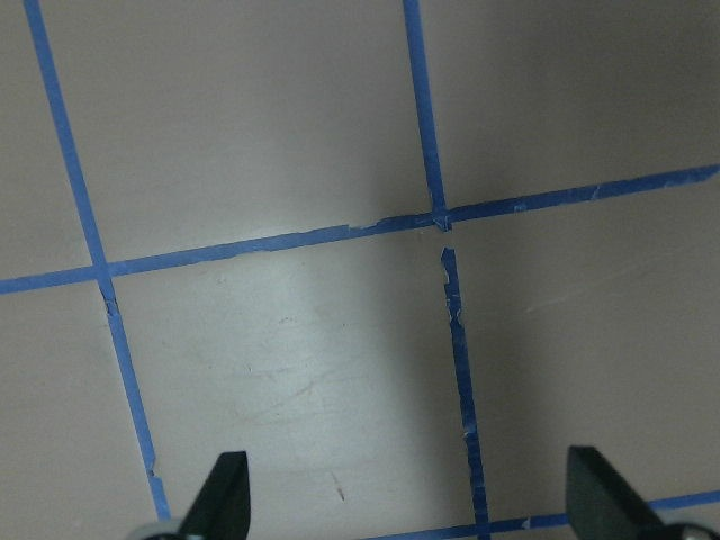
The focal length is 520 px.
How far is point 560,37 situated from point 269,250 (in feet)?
0.773

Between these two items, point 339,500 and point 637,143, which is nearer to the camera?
point 637,143

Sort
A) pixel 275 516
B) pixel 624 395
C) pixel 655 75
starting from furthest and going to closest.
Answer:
pixel 275 516
pixel 624 395
pixel 655 75

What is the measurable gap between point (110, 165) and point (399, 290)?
0.707 feet

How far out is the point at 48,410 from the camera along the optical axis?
15.35 inches

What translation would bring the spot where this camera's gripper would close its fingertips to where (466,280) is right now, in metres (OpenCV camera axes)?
(0.059, -0.051, 0.203)

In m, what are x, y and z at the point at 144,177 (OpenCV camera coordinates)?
(-0.149, -0.065, 0.355)

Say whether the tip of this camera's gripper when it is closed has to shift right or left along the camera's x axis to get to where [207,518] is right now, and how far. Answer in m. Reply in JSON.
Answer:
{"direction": "left", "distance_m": 0.046}

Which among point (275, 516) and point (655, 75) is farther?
point (275, 516)

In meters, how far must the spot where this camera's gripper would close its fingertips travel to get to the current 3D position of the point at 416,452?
0.243

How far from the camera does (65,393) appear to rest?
15.24 inches

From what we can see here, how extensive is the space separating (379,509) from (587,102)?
1.069 feet

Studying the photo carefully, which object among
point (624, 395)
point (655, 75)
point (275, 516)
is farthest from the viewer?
point (275, 516)

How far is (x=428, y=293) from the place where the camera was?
366 millimetres

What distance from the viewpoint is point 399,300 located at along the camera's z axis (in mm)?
368

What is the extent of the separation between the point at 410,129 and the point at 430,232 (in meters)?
0.070

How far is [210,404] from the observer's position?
1.266 ft

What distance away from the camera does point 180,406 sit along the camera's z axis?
0.387m

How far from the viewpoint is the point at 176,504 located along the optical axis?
0.403 m

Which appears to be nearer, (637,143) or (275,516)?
(637,143)

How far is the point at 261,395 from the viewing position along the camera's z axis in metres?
0.384

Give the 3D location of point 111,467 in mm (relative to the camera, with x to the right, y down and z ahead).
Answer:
(-192, 149, 398)

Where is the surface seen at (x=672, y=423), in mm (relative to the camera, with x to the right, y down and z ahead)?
(226, 111, 380)

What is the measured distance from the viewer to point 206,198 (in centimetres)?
35.7

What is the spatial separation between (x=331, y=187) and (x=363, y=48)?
9.1 centimetres

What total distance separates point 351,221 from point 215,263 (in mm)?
100

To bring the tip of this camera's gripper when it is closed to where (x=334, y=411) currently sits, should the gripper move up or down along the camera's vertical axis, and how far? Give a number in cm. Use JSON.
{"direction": "down", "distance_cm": 4.5}
